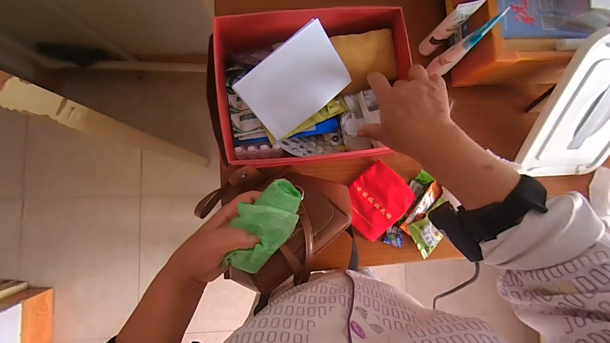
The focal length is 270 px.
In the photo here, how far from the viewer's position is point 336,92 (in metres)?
0.414

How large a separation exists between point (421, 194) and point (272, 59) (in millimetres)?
344

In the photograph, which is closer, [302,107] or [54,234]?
[302,107]

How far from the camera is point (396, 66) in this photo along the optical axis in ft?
1.423

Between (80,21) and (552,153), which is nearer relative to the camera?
(552,153)

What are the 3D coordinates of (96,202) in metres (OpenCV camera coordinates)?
(-0.897, 0.132, 1.156)

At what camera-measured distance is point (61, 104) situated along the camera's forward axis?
0.399 m

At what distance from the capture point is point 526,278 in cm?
25.8

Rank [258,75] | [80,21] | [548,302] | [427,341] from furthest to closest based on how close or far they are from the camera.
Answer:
1. [80,21]
2. [258,75]
3. [548,302]
4. [427,341]

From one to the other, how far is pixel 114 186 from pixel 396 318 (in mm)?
1282

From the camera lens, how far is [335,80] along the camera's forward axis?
406 millimetres

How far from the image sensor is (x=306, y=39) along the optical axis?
37.5cm

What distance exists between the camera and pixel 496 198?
0.873 feet

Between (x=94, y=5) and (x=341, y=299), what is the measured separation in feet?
4.115

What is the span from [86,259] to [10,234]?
1.056ft

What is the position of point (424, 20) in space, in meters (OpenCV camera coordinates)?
(0.249, -0.315, 0.560)

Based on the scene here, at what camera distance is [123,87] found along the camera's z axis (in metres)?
1.211

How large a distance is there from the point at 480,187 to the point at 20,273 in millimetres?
1677

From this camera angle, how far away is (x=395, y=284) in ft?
4.073

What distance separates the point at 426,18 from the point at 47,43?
1.319 meters

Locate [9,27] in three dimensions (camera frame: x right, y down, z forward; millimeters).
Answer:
(-1010, -493, 917)

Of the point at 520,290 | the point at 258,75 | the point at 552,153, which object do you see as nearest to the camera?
the point at 520,290

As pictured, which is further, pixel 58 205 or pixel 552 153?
pixel 58 205
